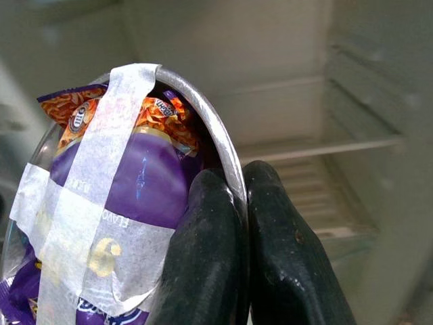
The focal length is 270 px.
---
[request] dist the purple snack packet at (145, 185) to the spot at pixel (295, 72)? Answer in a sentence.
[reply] The 3D distance between the purple snack packet at (145, 185) and the spot at pixel (295, 72) comes to 19.0 inches.
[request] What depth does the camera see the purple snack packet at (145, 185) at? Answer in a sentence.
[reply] The distance from the camera to the purple snack packet at (145, 185) is 4.0 inches.
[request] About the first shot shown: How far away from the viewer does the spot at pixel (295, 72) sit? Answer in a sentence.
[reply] The estimated depth of the spot at pixel (295, 72) from the camera is 20.2 inches.
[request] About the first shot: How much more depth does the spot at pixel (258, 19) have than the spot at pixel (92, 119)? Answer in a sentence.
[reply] Along the depth axis, the spot at pixel (258, 19) lies beyond the spot at pixel (92, 119) by 13.5 inches.
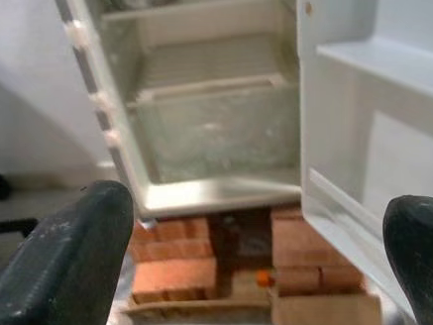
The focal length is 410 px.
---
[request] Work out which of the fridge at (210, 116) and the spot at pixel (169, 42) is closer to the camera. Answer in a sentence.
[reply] Of the fridge at (210, 116) and the spot at pixel (169, 42), the shallower in depth is the fridge at (210, 116).
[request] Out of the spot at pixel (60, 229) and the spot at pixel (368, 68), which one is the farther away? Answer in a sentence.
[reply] Between the spot at pixel (60, 229) and the spot at pixel (368, 68), the greater distance from the camera belongs to the spot at pixel (368, 68).
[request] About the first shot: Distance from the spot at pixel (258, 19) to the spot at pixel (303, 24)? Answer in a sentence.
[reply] The vector from the spot at pixel (303, 24) to the spot at pixel (258, 19) has a length of 3.1 inches.
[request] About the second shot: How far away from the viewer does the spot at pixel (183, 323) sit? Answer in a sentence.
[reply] The spot at pixel (183, 323) lies at roughly 36.4 inches from the camera.
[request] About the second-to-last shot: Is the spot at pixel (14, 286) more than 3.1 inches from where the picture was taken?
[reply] Yes
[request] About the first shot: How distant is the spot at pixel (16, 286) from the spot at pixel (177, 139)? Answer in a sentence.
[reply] The spot at pixel (16, 286) lies at a distance from the spot at pixel (177, 139) of about 4.7 inches.
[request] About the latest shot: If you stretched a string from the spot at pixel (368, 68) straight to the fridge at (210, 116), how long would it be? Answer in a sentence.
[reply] The actual distance between the spot at pixel (368, 68) and the fridge at (210, 116) is close to 16.7 inches.
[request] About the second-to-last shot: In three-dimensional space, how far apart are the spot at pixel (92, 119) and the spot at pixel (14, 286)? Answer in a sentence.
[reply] The distance separating the spot at pixel (92, 119) and the spot at pixel (14, 286) is roughly 3.9 inches.
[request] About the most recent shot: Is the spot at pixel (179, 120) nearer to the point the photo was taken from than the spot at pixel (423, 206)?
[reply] No
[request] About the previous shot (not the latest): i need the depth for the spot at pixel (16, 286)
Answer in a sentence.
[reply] The spot at pixel (16, 286) is at a depth of 5.6 inches.
